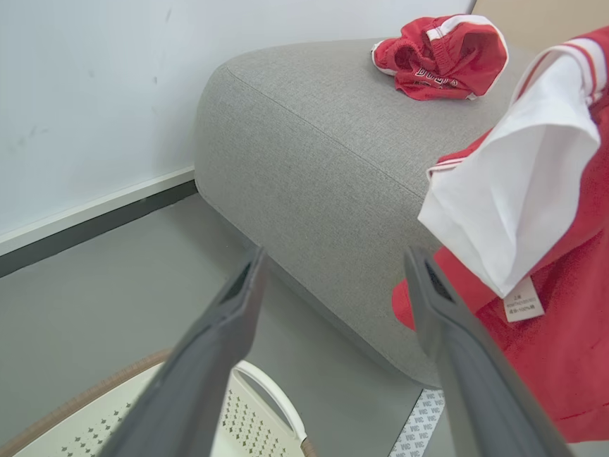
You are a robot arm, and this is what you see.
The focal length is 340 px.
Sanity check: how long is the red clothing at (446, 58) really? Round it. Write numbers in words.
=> Eighteen centimetres
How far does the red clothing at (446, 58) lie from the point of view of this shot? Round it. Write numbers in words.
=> Forty-four centimetres
